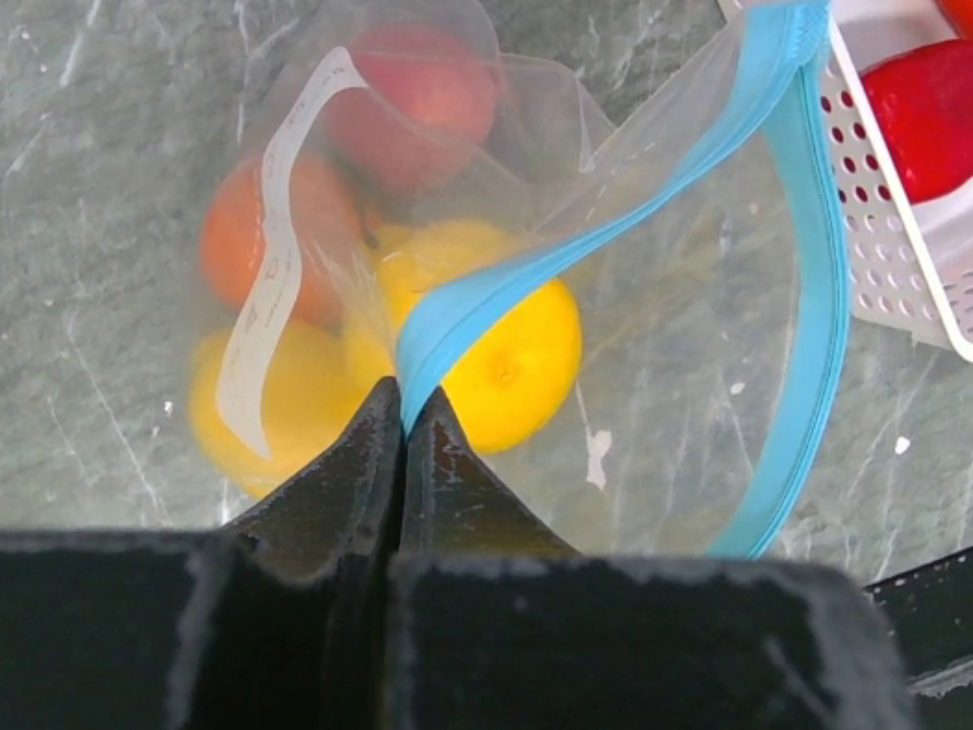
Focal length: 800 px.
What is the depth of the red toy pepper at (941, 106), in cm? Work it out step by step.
True size ≈ 6.2 cm
Opposite edges: (919, 49), (969, 177)
Size in the image = √((969 - 919)² + (177 - 49)²) = 137 px
Distance = focal length · true size / size in the image = 800 · 6.2 / 137 = 36.2 cm
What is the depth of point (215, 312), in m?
0.38
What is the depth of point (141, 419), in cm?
37.3
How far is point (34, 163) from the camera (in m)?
0.36
